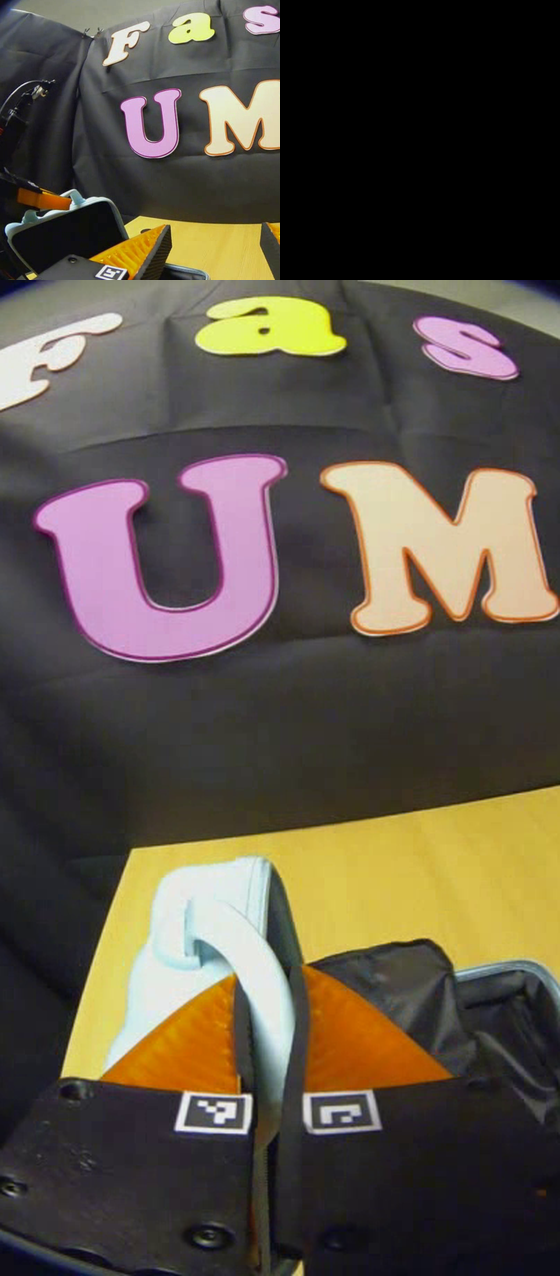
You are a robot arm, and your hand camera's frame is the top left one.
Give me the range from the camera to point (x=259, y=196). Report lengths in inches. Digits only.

21.9

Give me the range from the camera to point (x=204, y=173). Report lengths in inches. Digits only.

27.1

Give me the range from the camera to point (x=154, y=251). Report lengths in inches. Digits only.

4.1

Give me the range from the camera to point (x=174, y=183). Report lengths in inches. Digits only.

30.0

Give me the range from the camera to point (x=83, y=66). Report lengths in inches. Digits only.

46.6

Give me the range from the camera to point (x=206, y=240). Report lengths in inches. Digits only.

21.1

